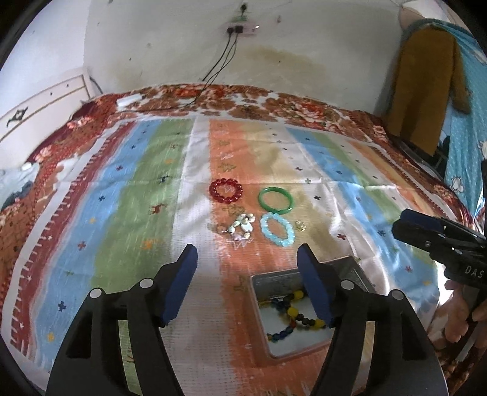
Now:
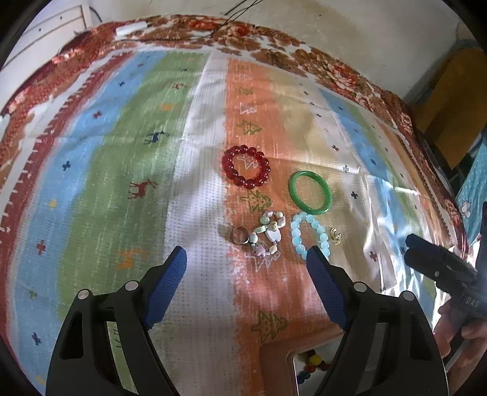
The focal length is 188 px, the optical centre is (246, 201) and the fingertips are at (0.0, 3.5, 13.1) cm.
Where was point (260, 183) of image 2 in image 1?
[235, 199]
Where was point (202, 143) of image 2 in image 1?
[195, 180]
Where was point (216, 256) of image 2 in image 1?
[206, 240]
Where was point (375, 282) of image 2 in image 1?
[347, 254]
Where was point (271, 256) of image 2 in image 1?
[246, 240]
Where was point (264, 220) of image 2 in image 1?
[239, 219]
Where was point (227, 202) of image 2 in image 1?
[213, 212]
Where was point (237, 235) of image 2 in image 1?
[220, 229]
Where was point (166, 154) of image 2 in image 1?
[171, 188]
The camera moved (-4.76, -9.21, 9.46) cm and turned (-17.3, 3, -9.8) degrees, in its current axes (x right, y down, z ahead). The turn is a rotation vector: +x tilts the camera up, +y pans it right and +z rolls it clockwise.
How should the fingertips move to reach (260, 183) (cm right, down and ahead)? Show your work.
In image 1: (235, 199)
Lens distortion: small
With the camera's turn undone = (235, 199) rotated by (17.3, -3, 9.8) degrees = (230, 137)
Disparity in y = 137 - 183 = -46 px
Pixels from centre = 137 - 201 = -64 px
Depth = (focal length * move down - pixels from centre * move ahead) / disparity = (188 * (-9.21) - (-64) * 9.46) / (-46) = (-1731.48 - (-605.44)) / (-46) = -1126.04 / (-46) = 24.5 cm
Right of the camera = (x - centre x) * depth / focal length = (260 - 246) * 24.5 / 188 = 1.8 cm
Down from the camera = (y - centre y) * depth / focal length = (183 - 201) * 24.5 / 188 = -2.3 cm
From the fingertips = (right, down, depth) - fingertips = (1.8, -2.3, 24.5) - (0.0, 3.5, 13.1) = (1.8, -5.8, 11.4) cm
If I closed now, would that point be between the fingertips? no
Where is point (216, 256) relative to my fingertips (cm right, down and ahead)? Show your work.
In image 1: (206, 240)
Lens distortion: small
With the camera's turn undone = (206, 240) rotated by (17.3, -3, 9.8) degrees = (195, 175)
Disparity in y = 175 - 256 = -81 px
Pixels from centre = 175 - 201 = -26 px
Depth = (focal length * move down - pixels from centre * move ahead) / disparity = (188 * (-9.21) - (-26) * 9.46) / (-81) = (-1731.48 - (-245.96)) / (-81) = -1485.52 / (-81) = 18.3 cm
Right of the camera: about -3.1 cm
Down from the camera: about 5.6 cm
From the fingertips = (right, down, depth) - fingertips = (-3.1, 5.6, 18.3) - (0.0, 3.5, 13.1) = (-3.1, 2.1, 5.2) cm
If I closed now, would that point be between the fingertips? no
